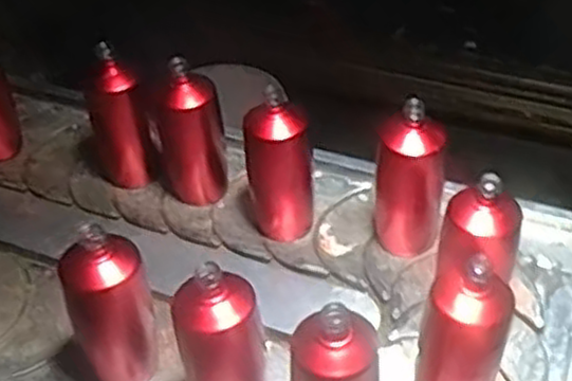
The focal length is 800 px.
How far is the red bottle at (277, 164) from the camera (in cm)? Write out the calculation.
Endpoints: (272, 87), (285, 243)
Actual size ≈ 19.9 cm
Apparent size = √((285 - 272)² + (243 - 87)²) = 157 px
Distance from the camera = focal length × actual size / apparent size = 800 × 19.9 / 157 = 101.4 cm
